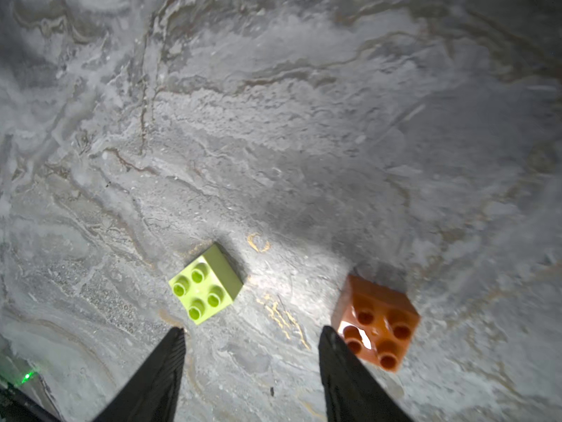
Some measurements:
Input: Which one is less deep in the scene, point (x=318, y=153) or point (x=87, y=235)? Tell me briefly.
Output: Weighing point (x=318, y=153) against point (x=87, y=235) for camera distance, the nearer is point (x=318, y=153).
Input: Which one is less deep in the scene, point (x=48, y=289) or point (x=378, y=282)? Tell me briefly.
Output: Weighing point (x=48, y=289) against point (x=378, y=282) for camera distance, the nearer is point (x=378, y=282).
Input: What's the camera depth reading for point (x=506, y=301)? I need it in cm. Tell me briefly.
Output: Point (x=506, y=301) sits 12.9 cm from the camera.
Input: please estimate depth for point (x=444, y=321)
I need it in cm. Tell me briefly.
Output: Along the camera's viewing axis, point (x=444, y=321) is 13.5 cm out.
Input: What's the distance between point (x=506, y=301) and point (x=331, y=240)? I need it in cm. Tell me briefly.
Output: The segment joining point (x=506, y=301) and point (x=331, y=240) has a length of 8.5 cm.
